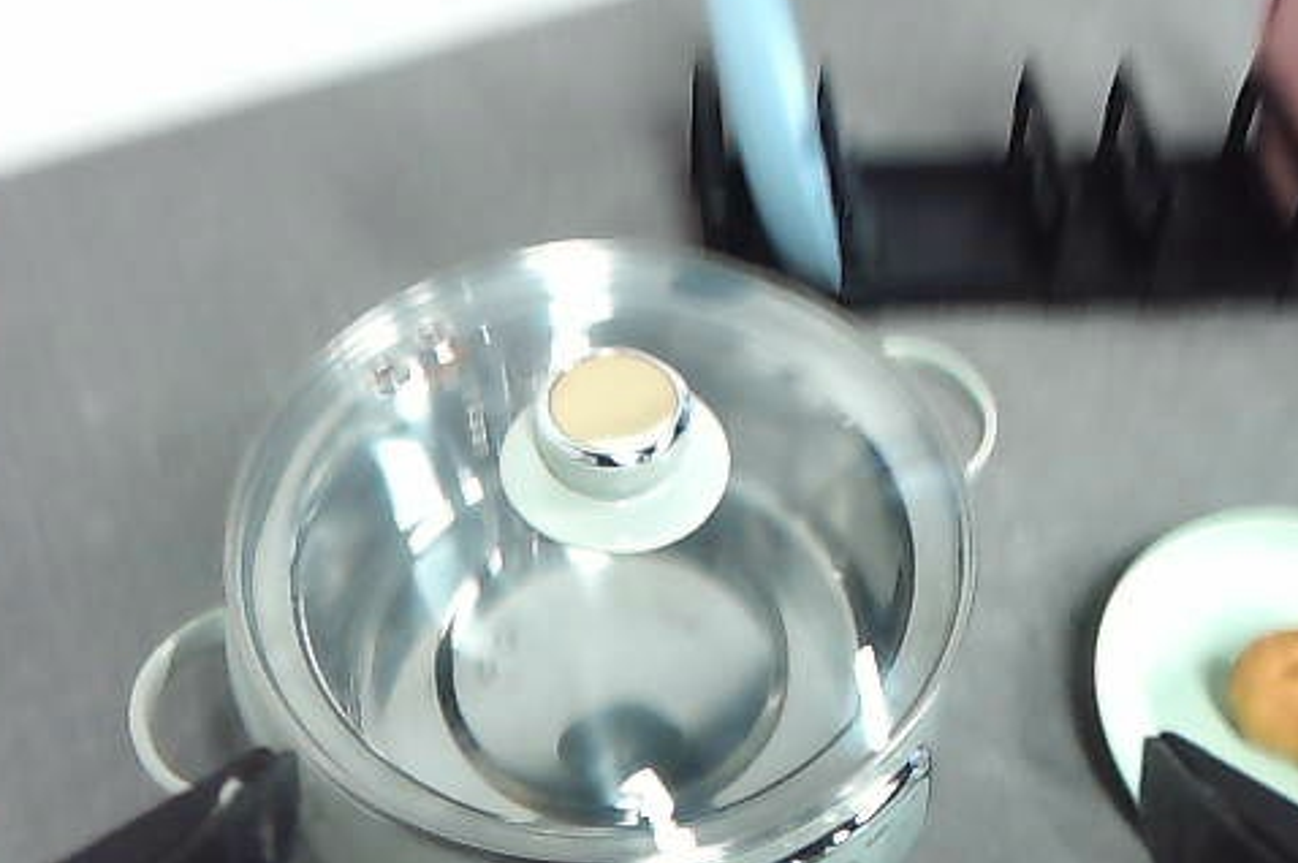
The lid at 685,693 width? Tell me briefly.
Roughly 23.8 cm.
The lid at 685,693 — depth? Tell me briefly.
49.1 cm.
